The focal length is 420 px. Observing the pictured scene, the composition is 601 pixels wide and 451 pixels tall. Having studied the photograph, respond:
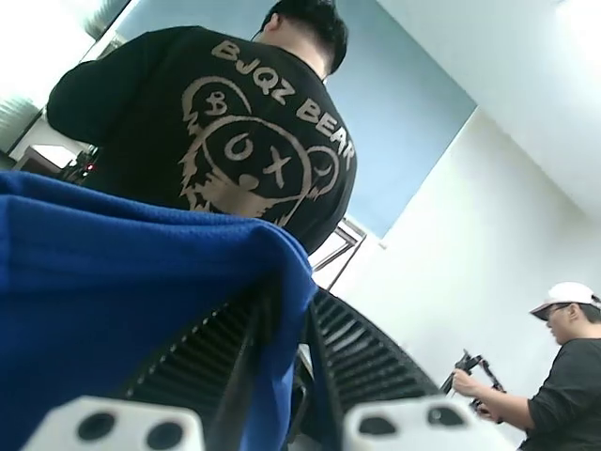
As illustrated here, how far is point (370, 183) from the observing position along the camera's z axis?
245.9 centimetres

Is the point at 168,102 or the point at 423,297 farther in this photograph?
the point at 423,297

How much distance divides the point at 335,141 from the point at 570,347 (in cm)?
170.8

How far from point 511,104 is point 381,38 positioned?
0.861m

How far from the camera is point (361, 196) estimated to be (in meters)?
2.445

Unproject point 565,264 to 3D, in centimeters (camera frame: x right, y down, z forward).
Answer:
(173.0, 26.2, 289.1)

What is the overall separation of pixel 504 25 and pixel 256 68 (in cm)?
183.9

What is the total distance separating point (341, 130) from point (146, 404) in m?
0.770

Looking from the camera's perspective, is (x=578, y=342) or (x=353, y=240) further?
(x=353, y=240)

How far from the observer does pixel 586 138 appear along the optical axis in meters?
2.413

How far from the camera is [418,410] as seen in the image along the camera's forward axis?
0.075 meters

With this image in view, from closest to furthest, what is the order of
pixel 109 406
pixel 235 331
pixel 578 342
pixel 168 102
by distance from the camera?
1. pixel 109 406
2. pixel 235 331
3. pixel 168 102
4. pixel 578 342

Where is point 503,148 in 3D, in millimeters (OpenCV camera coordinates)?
(1235, -494, 2730)

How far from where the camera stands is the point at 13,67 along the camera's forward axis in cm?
193.3

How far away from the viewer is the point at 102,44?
6.743 feet

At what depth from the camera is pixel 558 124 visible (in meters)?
2.442

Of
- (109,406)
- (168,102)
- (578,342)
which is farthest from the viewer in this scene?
(578,342)

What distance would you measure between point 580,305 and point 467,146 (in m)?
1.134

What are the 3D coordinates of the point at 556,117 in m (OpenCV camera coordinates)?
(1.385, -0.611, 2.404)

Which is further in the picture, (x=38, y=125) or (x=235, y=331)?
(x=38, y=125)

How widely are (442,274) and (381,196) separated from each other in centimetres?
64.3

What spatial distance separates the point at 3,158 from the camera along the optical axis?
2189mm

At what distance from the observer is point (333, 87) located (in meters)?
2.376
